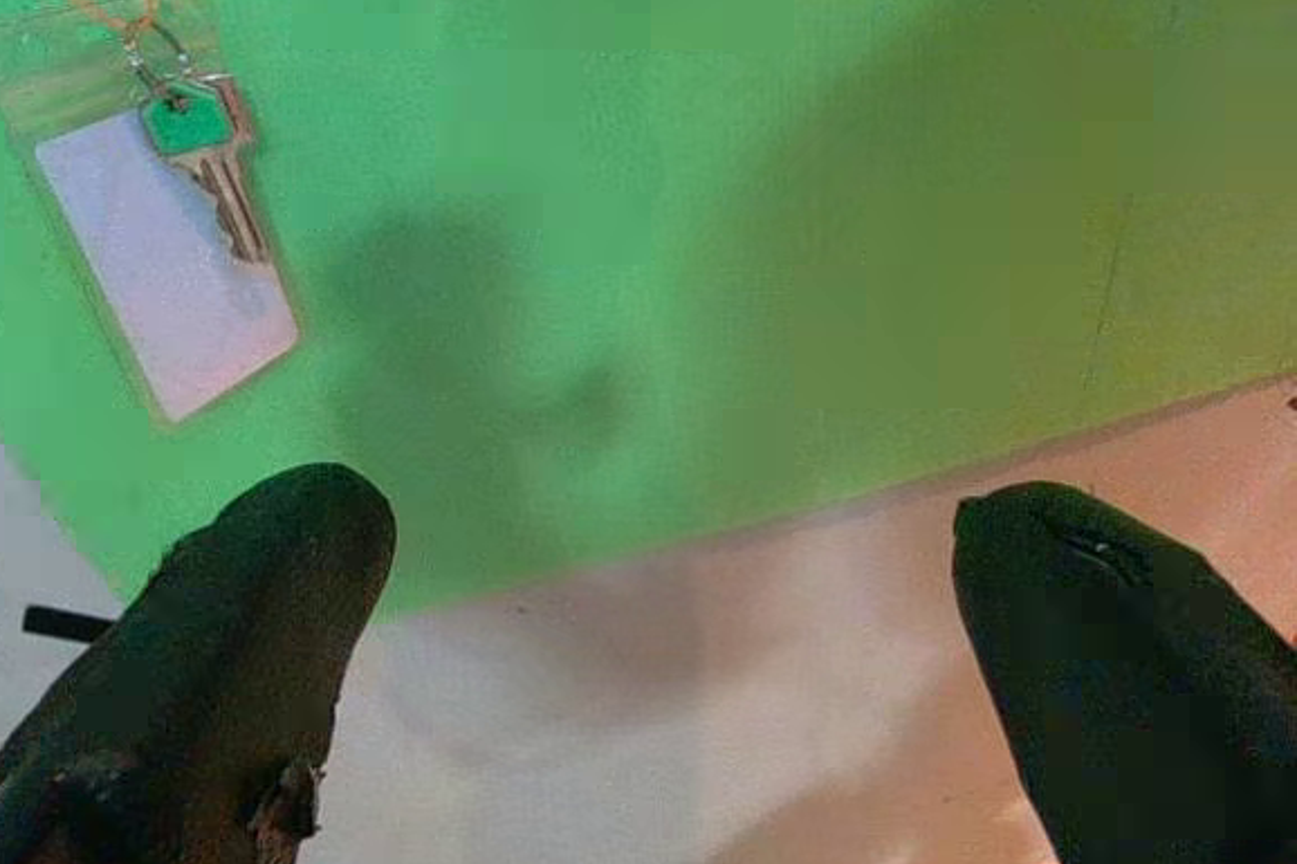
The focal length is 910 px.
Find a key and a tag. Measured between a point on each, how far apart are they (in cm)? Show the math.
Key: at (198, 124), depth ~ 22.7 cm
Tag: at (207, 319), depth ~ 24.9 cm
Gap across the image ~ 4.7 cm
Depth gap = 24.9 - 22.7 = 2.2 cm
Straight-line distance = sqrt(gap across the image**2 + depth gap**2) = sqrt(4.7**2 + 2.2**2) = 5.2 cm
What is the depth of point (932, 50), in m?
0.280
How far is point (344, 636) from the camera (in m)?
0.089
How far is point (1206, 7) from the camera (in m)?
0.296
